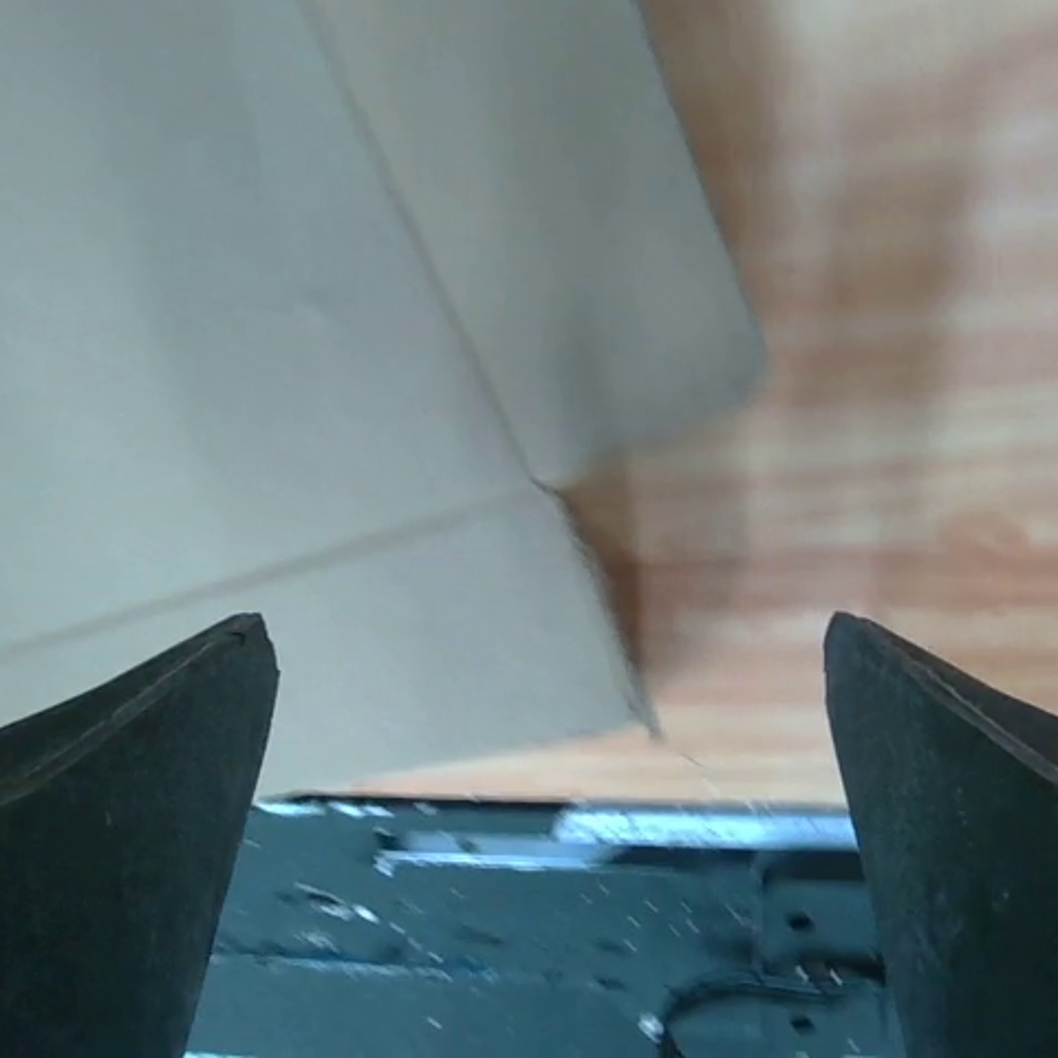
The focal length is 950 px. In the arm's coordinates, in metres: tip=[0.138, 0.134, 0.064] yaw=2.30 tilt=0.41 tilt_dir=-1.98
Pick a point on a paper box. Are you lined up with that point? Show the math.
Paper box: pixel (133, 331)
Where the gripper would land: (569, 484)
Offset right in the picture ≈ -0.092 m
Offset up in the picture ≈ 0.029 m
Picture right, in the arm's axes = (cos(yaw), sin(yaw)) = (cos(2.30), sin(2.30)) = (-0.666, 0.746)
Picture up, in the arm's axes = (-sin(yaw), cos(yaw)) = (-0.746, -0.666)
Move = offset right × picture right + offset up × picture up = -0.092 × (-0.666, 0.746) + 0.029 × (-0.746, -0.666) = (0.040, -0.088) m
Goal = tip + move = (0.138, 0.134) + (0.040, -0.088) = (0.178, 0.046) m
Length of the move = √(0.040² + (-0.088)²) = 0.097 m
Lined up (within 0.02 m)? 0.097 ≥ 0.02, so no
